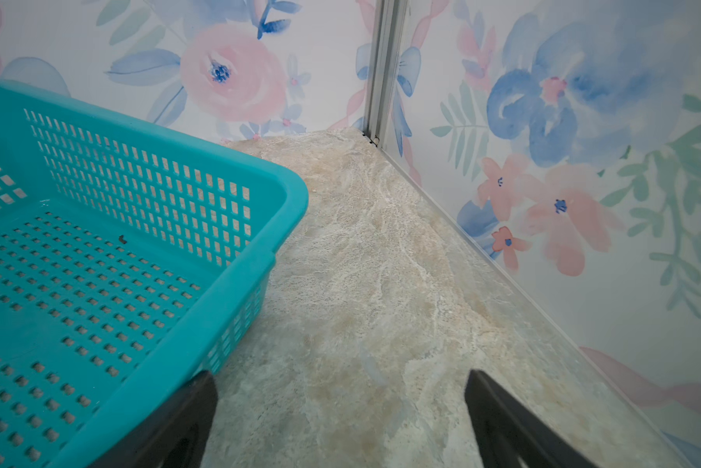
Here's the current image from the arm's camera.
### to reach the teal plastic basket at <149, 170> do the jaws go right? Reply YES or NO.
NO

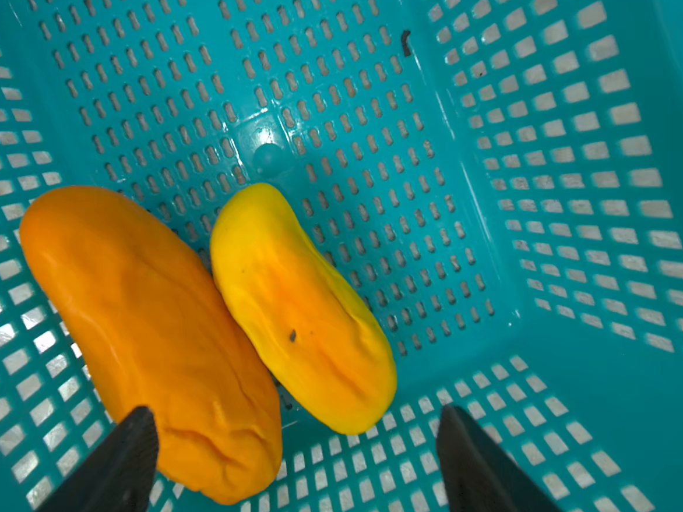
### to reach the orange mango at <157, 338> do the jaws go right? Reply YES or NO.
NO

